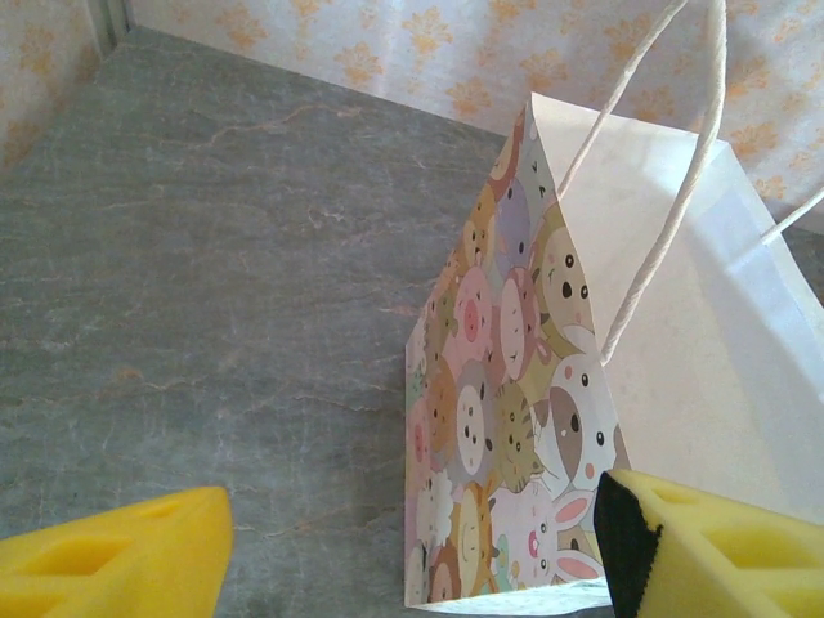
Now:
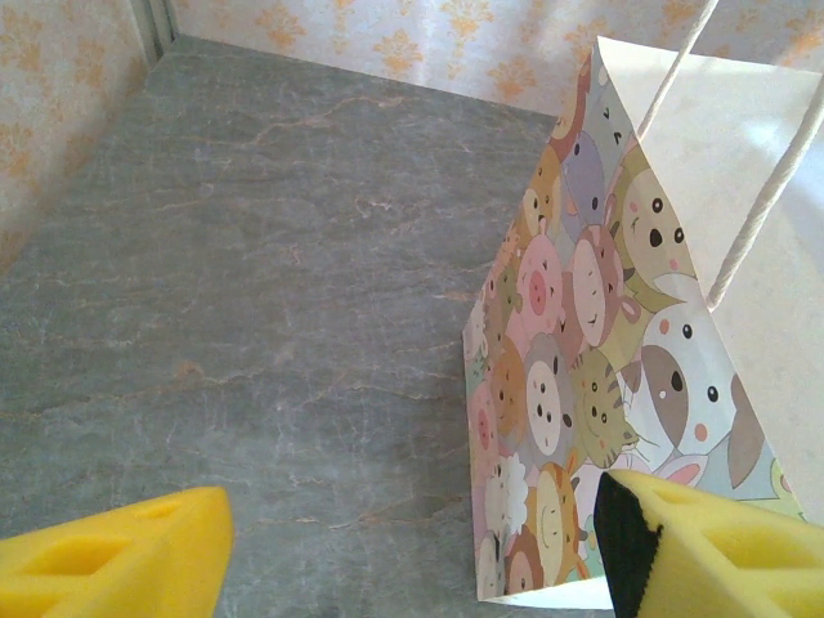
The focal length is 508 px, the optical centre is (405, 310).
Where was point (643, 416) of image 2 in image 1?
[548, 450]
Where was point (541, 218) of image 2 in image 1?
[477, 250]
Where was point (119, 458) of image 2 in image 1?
[50, 464]
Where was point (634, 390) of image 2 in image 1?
[542, 425]
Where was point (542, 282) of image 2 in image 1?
[475, 311]
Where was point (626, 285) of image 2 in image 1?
[541, 328]
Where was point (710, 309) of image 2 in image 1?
[602, 363]
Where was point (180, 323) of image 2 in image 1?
[122, 327]
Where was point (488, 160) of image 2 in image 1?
[441, 176]
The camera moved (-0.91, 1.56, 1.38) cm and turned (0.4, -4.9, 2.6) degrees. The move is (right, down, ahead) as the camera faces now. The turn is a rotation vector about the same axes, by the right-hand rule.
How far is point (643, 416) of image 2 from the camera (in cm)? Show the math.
In image 1: (548, 450)
Lens distortion: small
Without the rotation = (548, 450) rotated by (-0.4, 4.9, -2.6) degrees = (603, 450)
Disparity in x = 603 − 643 = -40 px
Pixels from centre = 603 − 405 = 198 px
Depth = (focal length × move right − pixels from centre × move ahead) / disparity = (508 × (-0.91) − 198 × 1.38) / (-40) = (-462.28 − 273.24) / (-40) = -735.52 / (-40) = 18.4 cm
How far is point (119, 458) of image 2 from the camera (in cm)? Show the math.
In image 1: (50, 464)
Lens distortion: small
Without the rotation = (50, 464) rotated by (-0.4, 4.9, -2.6) degrees = (117, 474)
Disparity in y = 474 − 458 = 16 px
Pixels from centre = 474 − 310 = 164 px
Depth = (focal length × move down − pixels from centre × move ahead) / disparity = (508 × 1.56 − 164 × 1.38) / 16 = (792.48 − 226.32) / 16 = 566.16 / 16 = 35.4 cm
